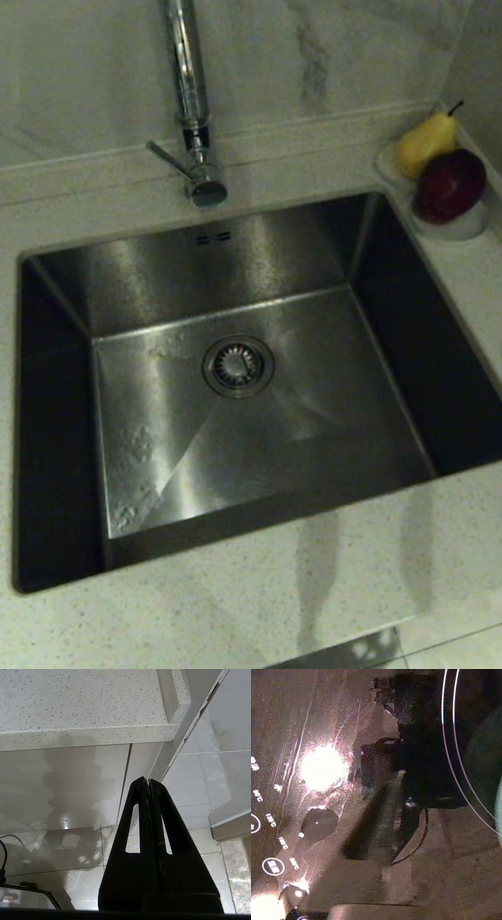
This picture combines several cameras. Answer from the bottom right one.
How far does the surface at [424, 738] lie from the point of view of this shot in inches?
The camera is 5 inches from the surface at [424, 738].
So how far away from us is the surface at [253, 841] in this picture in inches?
It's about 7 inches away.
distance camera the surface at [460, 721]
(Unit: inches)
Approximately 5 inches.
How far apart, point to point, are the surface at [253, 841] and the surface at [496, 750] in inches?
roughly 6 inches
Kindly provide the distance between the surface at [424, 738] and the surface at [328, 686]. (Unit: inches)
Looks like 2 inches.
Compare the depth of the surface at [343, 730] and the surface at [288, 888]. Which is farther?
I think the surface at [288, 888].
